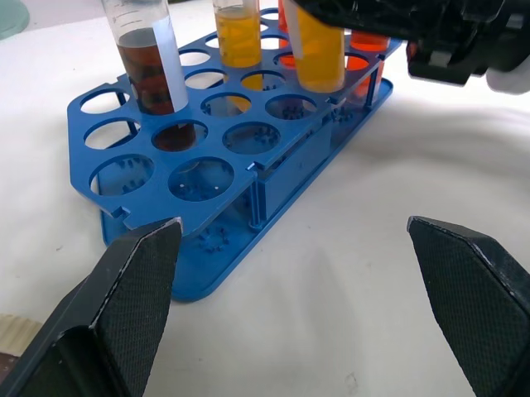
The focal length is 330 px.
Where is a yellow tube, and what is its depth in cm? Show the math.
Pixel: (320, 50)
Edges: (292, 49), (343, 40)
Size in pixels = √((343 − 292)² + (49 − 40)²) = 52 px
True size ≈ 2.8 cm
Distance = focal length × true size ÷ size in pixels = 330 × 2.8 ÷ 52 = 17.8 cm
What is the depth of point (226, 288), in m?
0.157
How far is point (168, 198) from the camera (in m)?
0.130
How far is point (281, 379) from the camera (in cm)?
12.8
